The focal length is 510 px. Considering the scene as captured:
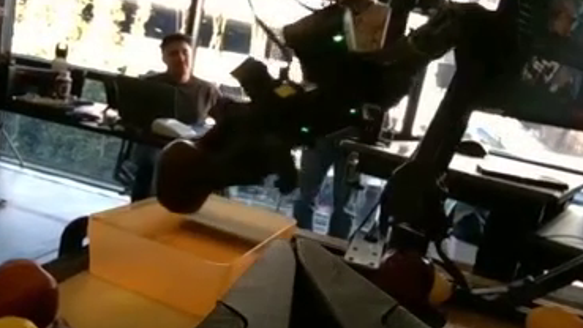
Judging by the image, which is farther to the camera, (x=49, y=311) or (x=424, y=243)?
(x=424, y=243)

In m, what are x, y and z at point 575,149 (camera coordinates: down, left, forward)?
(-0.086, -1.664, 3.159)

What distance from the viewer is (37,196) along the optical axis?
3.288m

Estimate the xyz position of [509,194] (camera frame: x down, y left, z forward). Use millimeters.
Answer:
(61, -420, 1031)

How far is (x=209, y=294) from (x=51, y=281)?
0.162 meters

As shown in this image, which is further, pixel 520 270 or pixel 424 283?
pixel 520 270

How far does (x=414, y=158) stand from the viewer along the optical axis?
2.390 ft

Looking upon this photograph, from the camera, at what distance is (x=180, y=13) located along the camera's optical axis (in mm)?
3365

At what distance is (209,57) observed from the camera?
3403 mm

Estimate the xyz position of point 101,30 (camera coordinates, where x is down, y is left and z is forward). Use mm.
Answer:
(-912, 1301, 3405)

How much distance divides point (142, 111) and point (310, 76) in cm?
199.3

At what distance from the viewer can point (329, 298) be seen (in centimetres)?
7.6

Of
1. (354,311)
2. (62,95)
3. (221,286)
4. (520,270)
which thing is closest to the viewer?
(354,311)

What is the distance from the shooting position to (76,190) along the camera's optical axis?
3600mm

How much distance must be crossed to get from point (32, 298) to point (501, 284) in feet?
2.291

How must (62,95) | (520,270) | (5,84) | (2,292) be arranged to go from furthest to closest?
(62,95)
(5,84)
(520,270)
(2,292)

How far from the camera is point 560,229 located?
1053 mm

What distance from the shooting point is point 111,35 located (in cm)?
340.7

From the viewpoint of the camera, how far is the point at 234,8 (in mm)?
3334

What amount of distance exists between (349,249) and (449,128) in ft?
0.807

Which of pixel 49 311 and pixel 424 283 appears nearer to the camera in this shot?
pixel 49 311

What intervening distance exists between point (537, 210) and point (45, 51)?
3385mm

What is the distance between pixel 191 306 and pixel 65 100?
2.198 m
